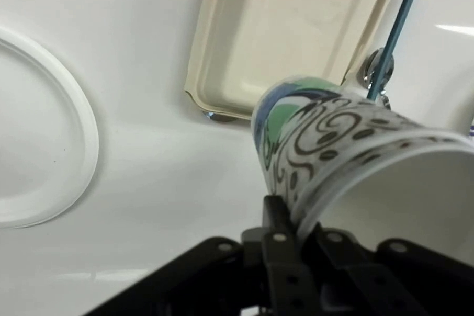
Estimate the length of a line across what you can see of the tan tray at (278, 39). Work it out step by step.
Physical size: about 14.6 cm
Opposite edges: (190, 56), (357, 56)
Size in pixels = 357 - 190 = 167 px
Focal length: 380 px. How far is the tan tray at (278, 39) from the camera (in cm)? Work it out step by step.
Distance from the camera = focal length * physical size / size in pixels = 380 * 14.6 / 167 = 33.2 cm
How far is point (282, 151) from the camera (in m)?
0.171
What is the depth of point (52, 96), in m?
0.381
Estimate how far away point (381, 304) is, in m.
0.088
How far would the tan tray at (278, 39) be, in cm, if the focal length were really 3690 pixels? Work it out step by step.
Distance from the camera = focal length * physical size / size in pixels = 3690 * 14.6 / 167 = 322.6 cm
